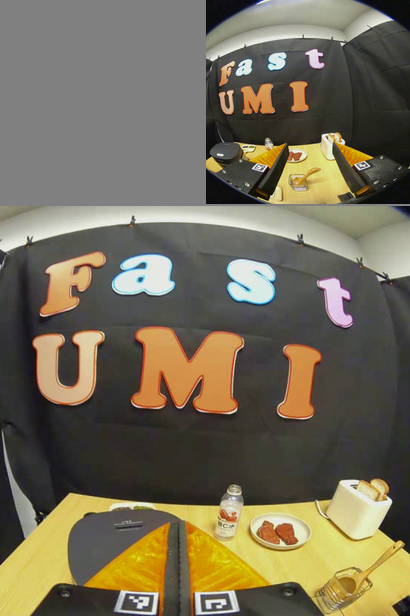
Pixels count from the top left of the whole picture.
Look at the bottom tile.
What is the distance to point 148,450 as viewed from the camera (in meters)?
0.810

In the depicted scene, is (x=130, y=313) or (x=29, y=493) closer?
(x=130, y=313)

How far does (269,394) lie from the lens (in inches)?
32.03

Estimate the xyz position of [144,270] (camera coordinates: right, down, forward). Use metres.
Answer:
(-0.201, -0.607, 0.716)

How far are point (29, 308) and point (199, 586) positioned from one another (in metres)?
1.100

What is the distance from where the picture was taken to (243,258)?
2.430ft

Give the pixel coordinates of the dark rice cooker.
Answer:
[114, 534]

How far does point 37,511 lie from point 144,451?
0.720 m

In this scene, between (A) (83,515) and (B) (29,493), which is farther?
(B) (29,493)

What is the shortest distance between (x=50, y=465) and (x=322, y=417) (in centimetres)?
119.8

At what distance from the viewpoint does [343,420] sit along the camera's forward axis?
0.851 metres

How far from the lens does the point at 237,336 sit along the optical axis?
771 mm

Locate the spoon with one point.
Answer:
(380, 564)

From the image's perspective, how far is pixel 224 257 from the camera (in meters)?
0.734

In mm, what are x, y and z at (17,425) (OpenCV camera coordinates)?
(-809, 59, 781)

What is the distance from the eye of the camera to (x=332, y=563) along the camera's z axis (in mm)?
448

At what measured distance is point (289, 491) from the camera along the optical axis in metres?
0.874

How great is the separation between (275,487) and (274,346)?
1.994 ft

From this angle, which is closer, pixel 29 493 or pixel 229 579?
pixel 229 579
